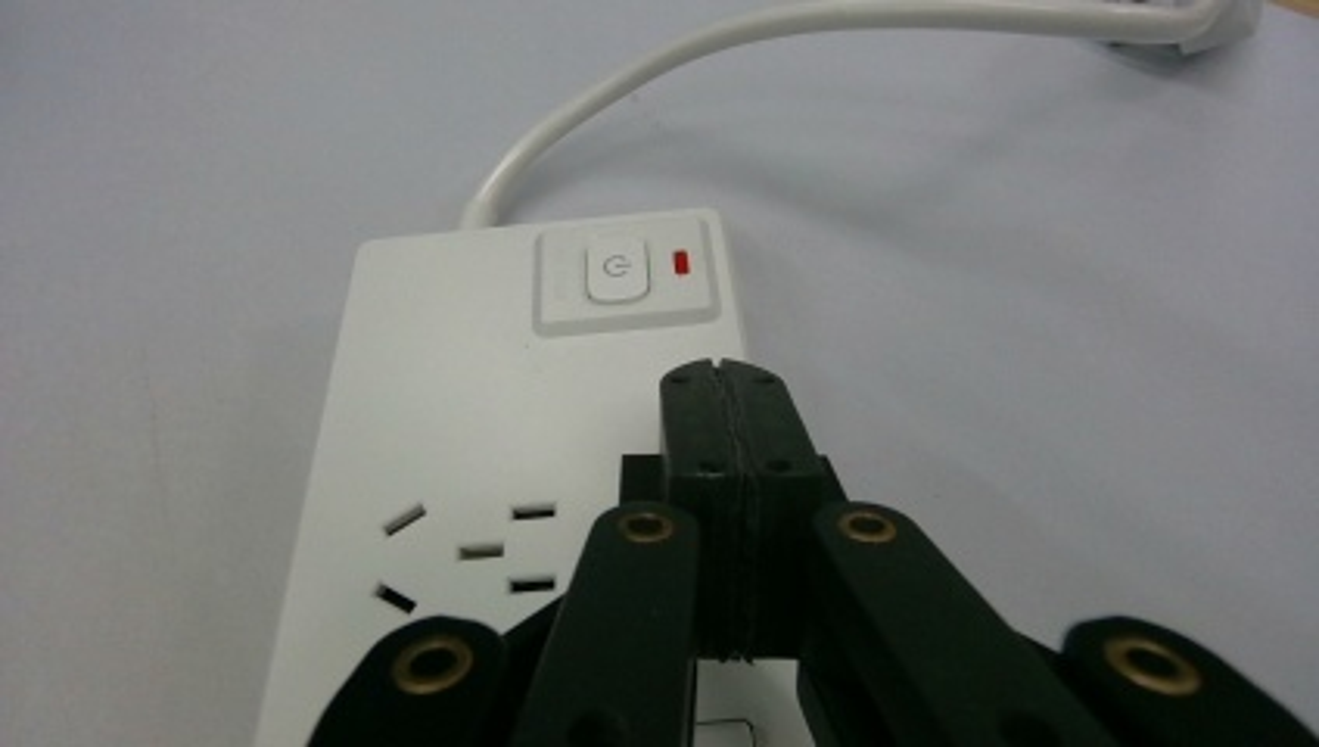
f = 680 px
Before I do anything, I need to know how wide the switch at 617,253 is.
0.013 meters

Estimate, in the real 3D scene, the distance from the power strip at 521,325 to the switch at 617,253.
0.026 meters

